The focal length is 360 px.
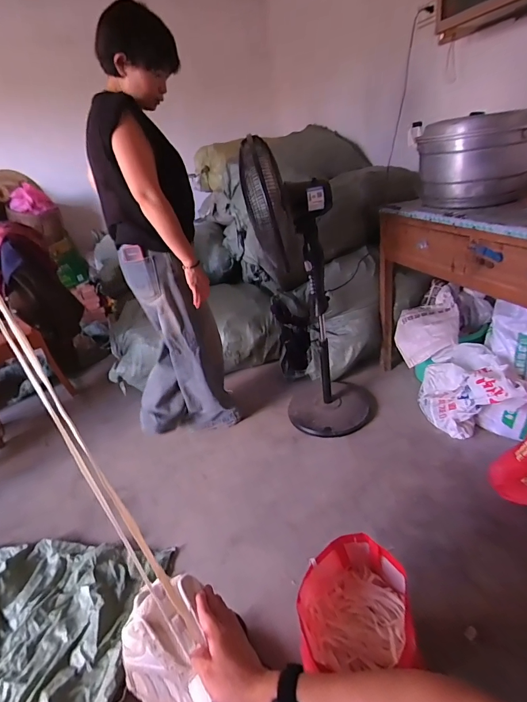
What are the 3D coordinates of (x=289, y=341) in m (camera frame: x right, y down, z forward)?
(0.153, -0.058, 2.080)

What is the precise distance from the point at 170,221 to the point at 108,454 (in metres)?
1.162

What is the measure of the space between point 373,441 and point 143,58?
151.4 centimetres

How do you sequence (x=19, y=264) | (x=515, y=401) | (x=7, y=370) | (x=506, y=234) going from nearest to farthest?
(x=506, y=234) < (x=515, y=401) < (x=19, y=264) < (x=7, y=370)

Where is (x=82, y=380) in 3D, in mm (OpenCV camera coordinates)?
(-1130, 177, 2334)

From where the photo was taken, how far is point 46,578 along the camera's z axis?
3.755 feet

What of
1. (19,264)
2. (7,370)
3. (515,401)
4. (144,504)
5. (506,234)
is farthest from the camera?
(7,370)

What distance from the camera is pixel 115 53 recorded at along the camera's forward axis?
3.367 feet

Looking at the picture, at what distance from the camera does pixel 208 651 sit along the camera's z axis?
0.493 metres

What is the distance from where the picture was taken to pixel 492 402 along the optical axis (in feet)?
4.039

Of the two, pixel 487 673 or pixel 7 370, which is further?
pixel 7 370

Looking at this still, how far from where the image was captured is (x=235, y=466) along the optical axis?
1539 millimetres

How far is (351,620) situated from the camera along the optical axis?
0.753 metres

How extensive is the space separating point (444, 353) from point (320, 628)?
45.09 inches

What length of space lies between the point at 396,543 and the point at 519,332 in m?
0.829

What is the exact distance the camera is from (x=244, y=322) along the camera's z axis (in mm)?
2059

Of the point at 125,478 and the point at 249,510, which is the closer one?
the point at 249,510

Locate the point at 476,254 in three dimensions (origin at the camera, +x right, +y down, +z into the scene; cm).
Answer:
(69.8, -31.9, 115.4)

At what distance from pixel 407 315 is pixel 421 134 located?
2.546 ft

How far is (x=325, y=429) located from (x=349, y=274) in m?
0.765

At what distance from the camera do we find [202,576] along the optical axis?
111.6cm

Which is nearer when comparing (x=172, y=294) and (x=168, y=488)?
(x=172, y=294)

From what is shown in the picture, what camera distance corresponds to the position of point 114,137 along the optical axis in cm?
101.3
